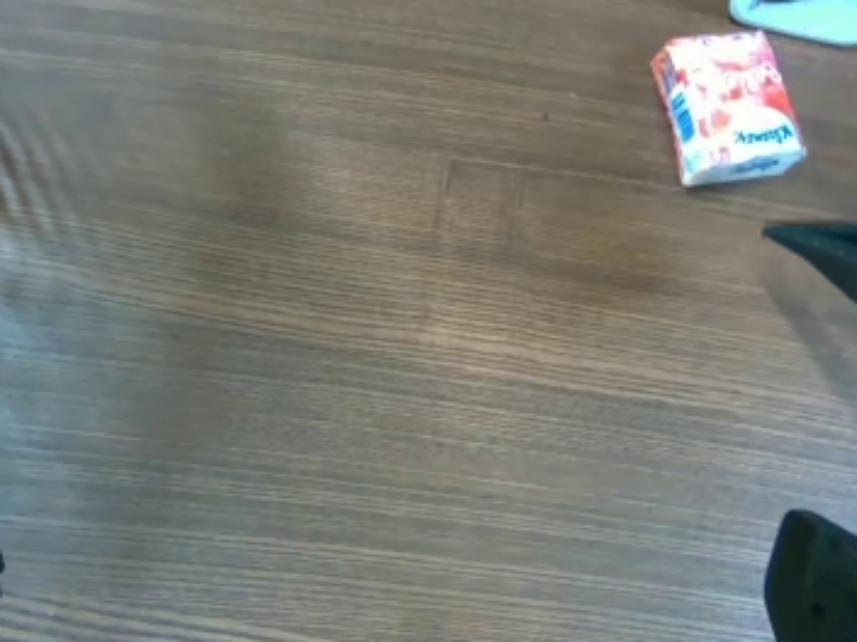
forward gap from the fingertips along the gripper's axis to the orange-and-white packet: 31.4 centimetres
the orange-and-white packet left/right from fingers: right: 16.6 centimetres
